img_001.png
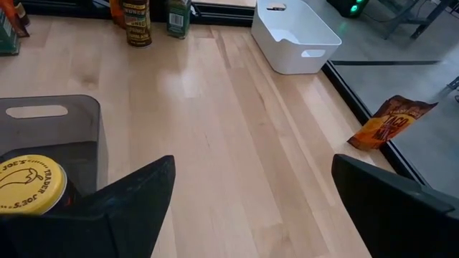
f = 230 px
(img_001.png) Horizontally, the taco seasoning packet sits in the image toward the right.
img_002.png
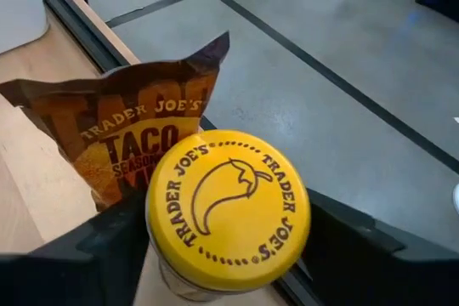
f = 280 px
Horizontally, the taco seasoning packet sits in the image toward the left.
